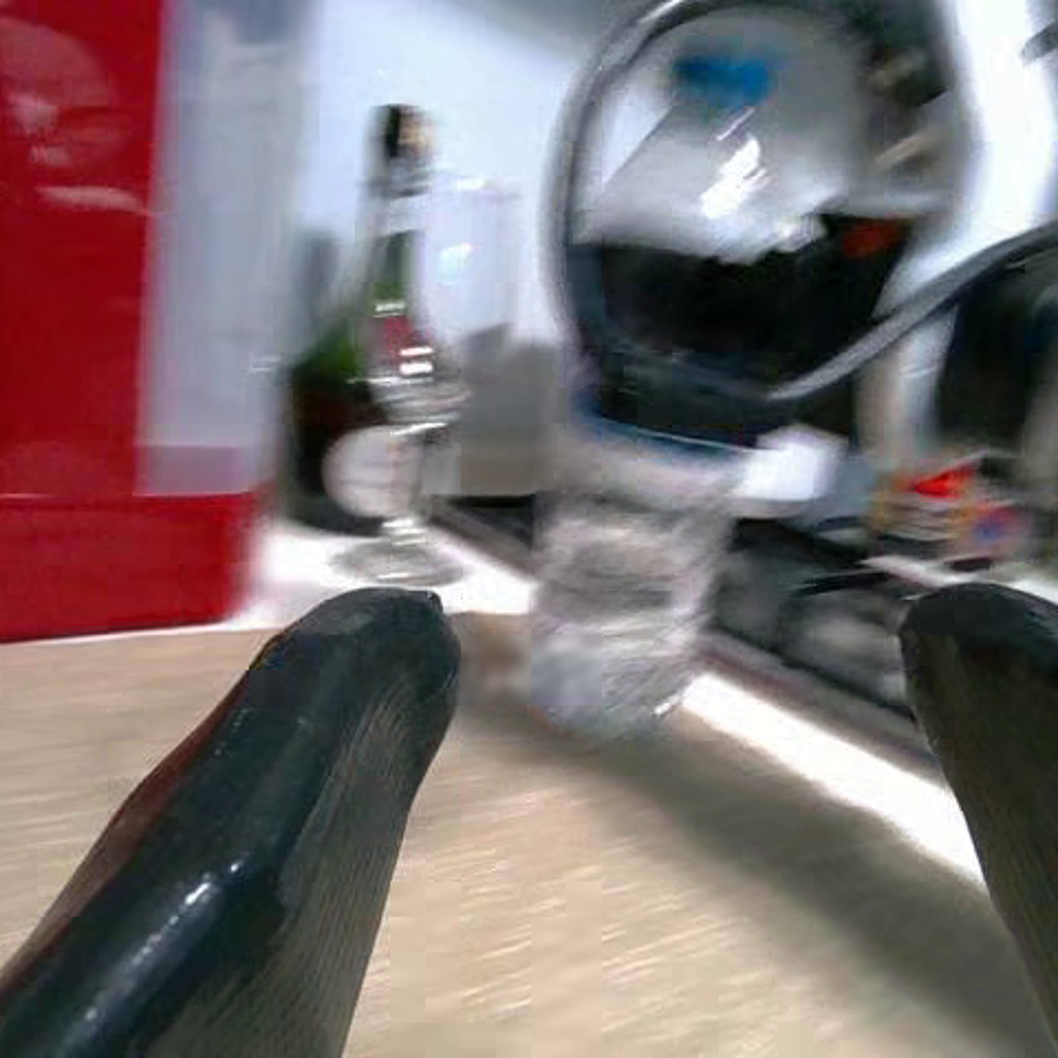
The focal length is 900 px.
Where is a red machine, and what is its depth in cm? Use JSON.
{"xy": [95, 164], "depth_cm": 26.6}
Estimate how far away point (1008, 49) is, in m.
0.188
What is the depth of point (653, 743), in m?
0.293
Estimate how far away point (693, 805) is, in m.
0.258
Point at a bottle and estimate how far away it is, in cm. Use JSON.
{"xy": [344, 441], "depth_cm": 45.8}
